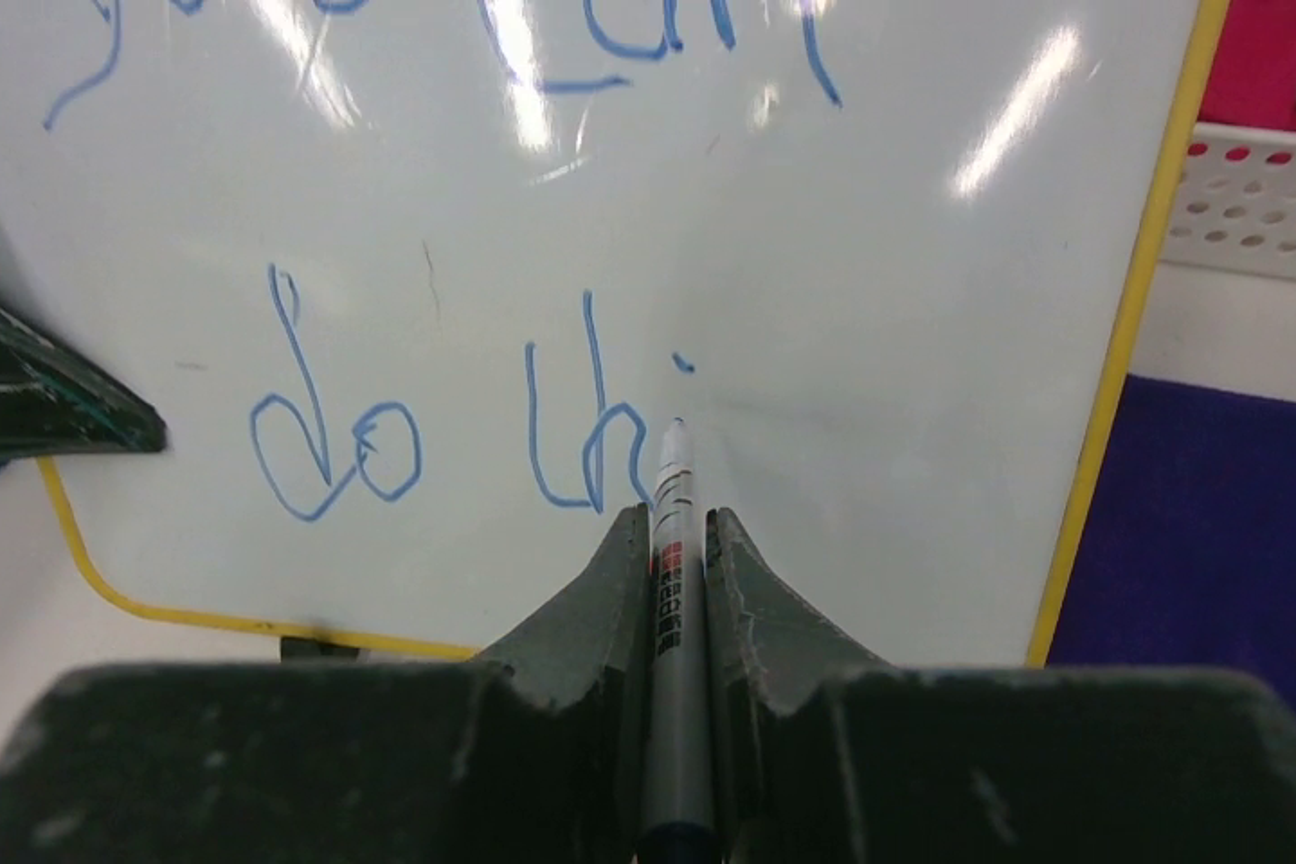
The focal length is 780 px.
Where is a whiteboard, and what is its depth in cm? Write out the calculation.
Pixel: (441, 238)
Edge pixels: (56, 331), (1129, 331)
Apparent size = 1129 - 56 = 1073 px
Physical size ≈ 33.3 cm
Depth = focal length · physical size / apparent size = 780 · 33.3 / 1073 = 24.2 cm
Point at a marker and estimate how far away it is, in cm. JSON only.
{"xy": [690, 778], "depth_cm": 7.9}
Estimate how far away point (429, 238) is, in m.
0.23
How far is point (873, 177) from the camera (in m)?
0.20
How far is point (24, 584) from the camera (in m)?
0.34
